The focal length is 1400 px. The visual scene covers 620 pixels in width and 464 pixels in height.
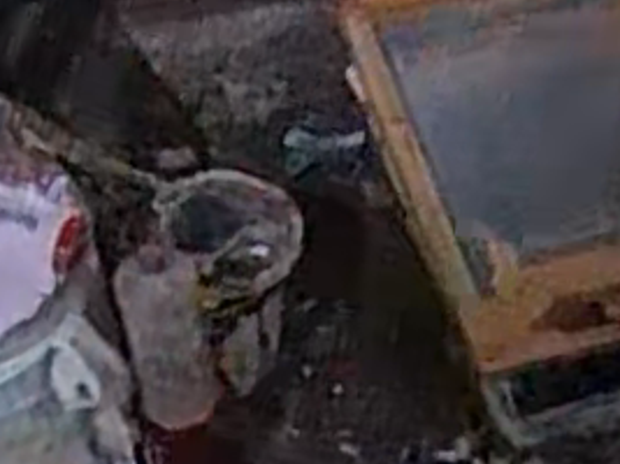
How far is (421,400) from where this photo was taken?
1.630m

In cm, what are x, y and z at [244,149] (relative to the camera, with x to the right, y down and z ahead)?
(-8.8, -11.2, 188.5)

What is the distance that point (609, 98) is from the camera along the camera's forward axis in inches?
70.49

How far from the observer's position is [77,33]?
182.6 centimetres

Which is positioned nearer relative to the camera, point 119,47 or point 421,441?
point 421,441

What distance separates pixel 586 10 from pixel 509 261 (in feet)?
1.155

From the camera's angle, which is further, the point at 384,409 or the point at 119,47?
the point at 119,47

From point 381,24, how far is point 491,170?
23.8 cm

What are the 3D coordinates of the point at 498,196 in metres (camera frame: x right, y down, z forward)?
(0.239, -0.046, 1.783)

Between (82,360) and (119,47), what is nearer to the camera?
(82,360)

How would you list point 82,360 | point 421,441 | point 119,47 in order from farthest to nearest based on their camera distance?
1. point 119,47
2. point 421,441
3. point 82,360

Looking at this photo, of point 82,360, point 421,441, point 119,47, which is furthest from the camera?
point 119,47

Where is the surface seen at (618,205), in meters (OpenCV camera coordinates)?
(0.384, -0.033, 1.749)

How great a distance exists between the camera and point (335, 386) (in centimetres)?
163.9

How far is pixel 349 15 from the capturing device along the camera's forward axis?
1830 millimetres

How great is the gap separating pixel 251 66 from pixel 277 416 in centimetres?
46.9

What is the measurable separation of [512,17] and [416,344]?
468 millimetres

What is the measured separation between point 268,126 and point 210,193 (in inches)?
10.53

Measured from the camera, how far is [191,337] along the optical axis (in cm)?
139.0

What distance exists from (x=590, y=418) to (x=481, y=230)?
27.8cm

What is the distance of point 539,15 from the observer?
1.829m

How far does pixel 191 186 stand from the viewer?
1.626 meters

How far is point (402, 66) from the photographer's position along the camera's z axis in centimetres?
182.8
